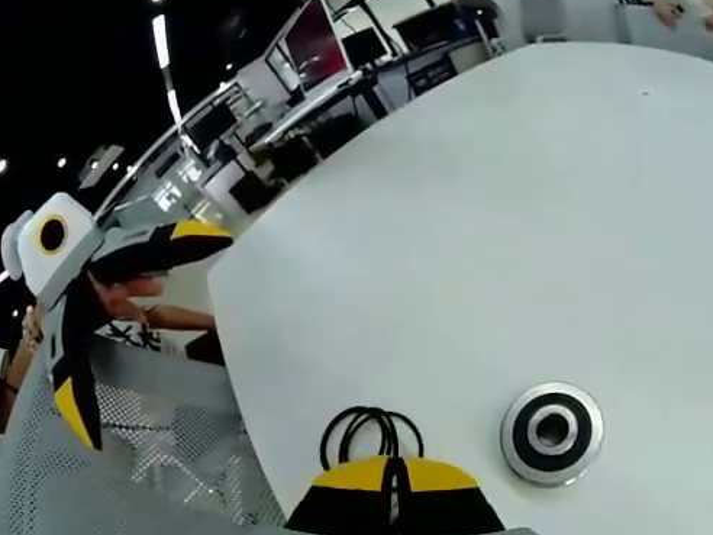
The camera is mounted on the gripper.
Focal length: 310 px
Query: Guess how far the spot at pixel (539, 221) is from the lens.
[1] 18 cm [2] 40 cm
Result: 1
Query: Compare the depth of the spot at pixel (431, 63) and the spot at pixel (573, 300); which is closer to the camera?
[1] the spot at pixel (431, 63) [2] the spot at pixel (573, 300)
Result: 2
Query: From this vantage point, how far off is the spot at pixel (580, 177)?
[1] 168 cm [2] 39 cm [3] 81 cm [4] 19 cm
Result: 4
Query: Give the depth of the spot at pixel (590, 187) relative to the camera.
[1] 35 cm [2] 18 cm
Result: 2
Query: What depth would a depth sensor at the camera report for the spot at pixel (597, 440)?
[1] 7 cm [2] 14 cm [3] 3 cm [4] 2 cm
Result: 1
